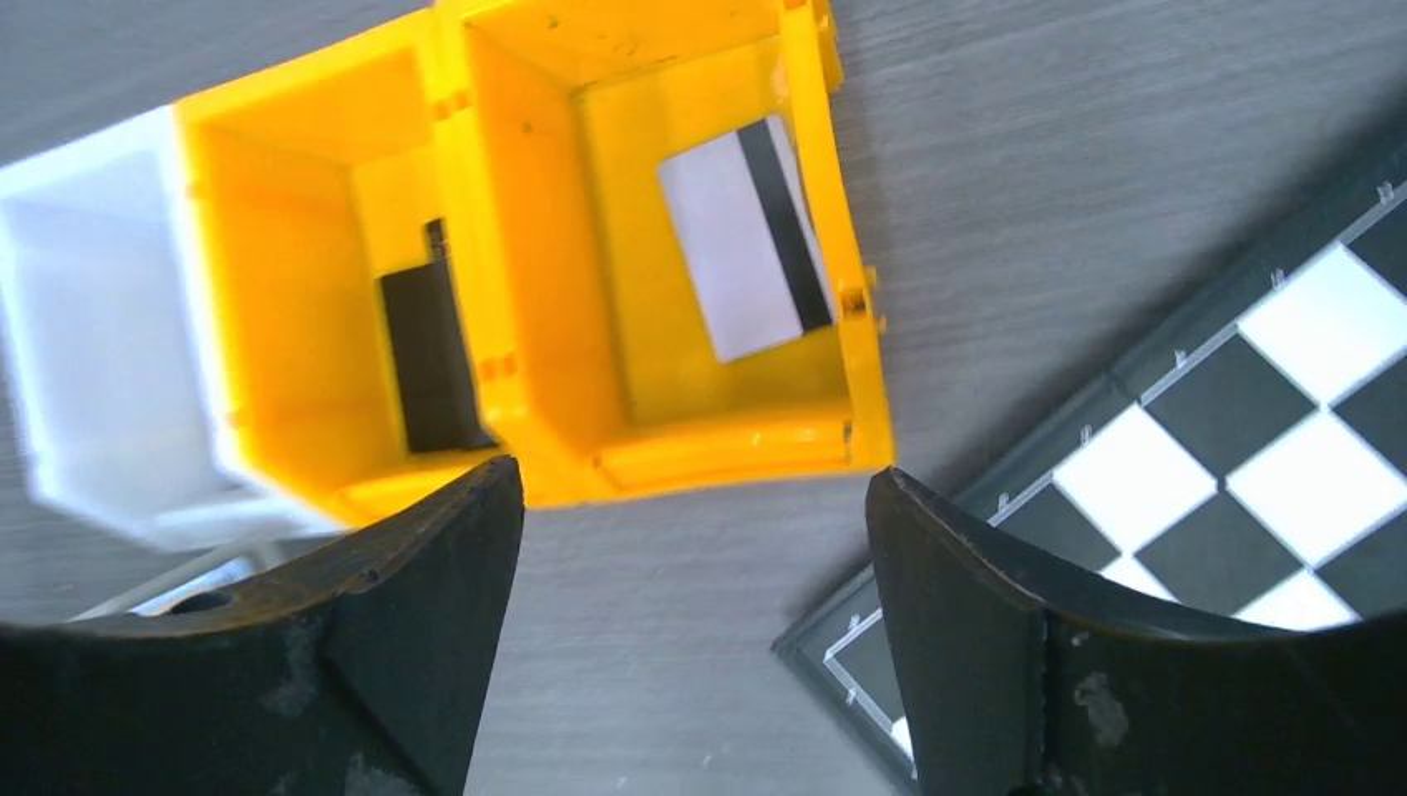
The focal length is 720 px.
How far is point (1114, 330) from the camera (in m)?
0.253
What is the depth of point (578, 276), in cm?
28.4
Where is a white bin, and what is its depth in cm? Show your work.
Location: (115, 372)
Opposite edges: (42, 152), (197, 546)
Size in the image = √((197 - 42)² + (546 - 152)²) = 423 px
Real size ≈ 18.2 cm
Depth = focal length × real size / size in the image = 720 × 18.2 / 423 = 31.0 cm
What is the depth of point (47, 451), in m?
0.309
